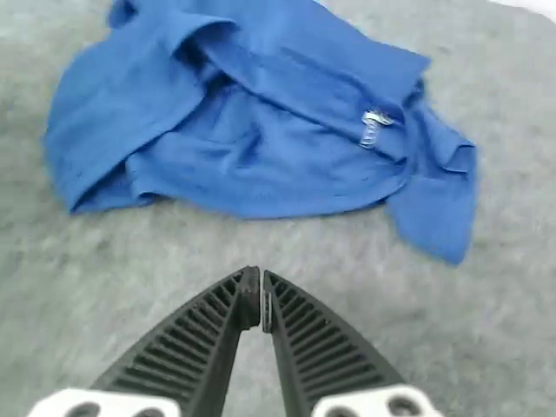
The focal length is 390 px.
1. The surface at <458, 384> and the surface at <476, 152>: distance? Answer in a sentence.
From the surface at <458, 384> to the surface at <476, 152> it is 15.2 cm.
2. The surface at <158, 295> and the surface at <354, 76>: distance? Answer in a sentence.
From the surface at <158, 295> to the surface at <354, 76> it is 19.6 cm.
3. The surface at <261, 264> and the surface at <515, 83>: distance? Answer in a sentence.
From the surface at <261, 264> to the surface at <515, 83> it is 24.8 cm.
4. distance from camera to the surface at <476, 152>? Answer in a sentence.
The depth at the surface at <476, 152> is 27.2 cm.
